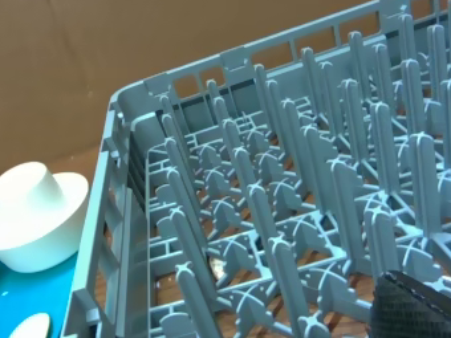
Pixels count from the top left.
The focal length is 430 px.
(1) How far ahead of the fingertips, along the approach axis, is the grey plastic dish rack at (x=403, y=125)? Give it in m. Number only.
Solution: 0.307
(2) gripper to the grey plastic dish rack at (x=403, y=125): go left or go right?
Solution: right
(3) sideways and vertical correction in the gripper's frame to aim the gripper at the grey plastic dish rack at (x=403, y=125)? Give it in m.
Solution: 0.226 right, then 0.091 down
